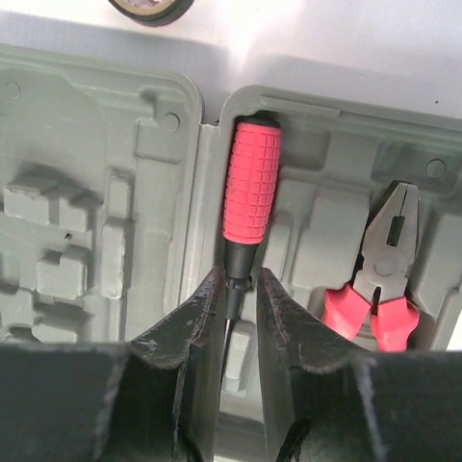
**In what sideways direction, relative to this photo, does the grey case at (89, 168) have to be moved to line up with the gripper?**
Right

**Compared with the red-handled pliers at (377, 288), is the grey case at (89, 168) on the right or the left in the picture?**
Left

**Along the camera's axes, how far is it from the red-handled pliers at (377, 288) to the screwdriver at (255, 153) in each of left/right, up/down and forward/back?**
Left: 58 mm; up: 60 mm; back: 17 mm

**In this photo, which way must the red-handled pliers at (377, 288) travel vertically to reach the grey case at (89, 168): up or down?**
Up

